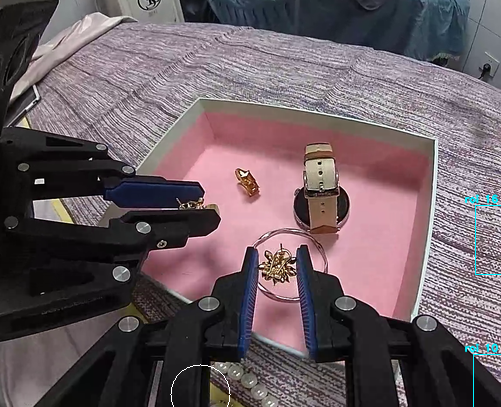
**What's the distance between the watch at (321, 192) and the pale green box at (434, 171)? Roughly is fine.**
7 centimeters

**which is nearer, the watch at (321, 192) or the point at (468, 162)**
The watch at (321, 192)

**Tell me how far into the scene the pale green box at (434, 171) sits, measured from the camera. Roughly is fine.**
13 centimeters

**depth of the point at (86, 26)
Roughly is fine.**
58 centimeters

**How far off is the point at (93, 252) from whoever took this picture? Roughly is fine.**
9 centimeters

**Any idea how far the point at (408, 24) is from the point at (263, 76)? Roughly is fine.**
58 centimeters

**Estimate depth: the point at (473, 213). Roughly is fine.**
15 centimeters

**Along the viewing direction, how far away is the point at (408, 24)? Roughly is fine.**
51 centimeters

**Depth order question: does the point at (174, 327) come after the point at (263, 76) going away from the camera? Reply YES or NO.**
NO

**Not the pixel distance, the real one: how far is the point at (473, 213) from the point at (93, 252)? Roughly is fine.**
24 centimeters

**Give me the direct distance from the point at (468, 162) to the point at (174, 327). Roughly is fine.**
24 centimeters

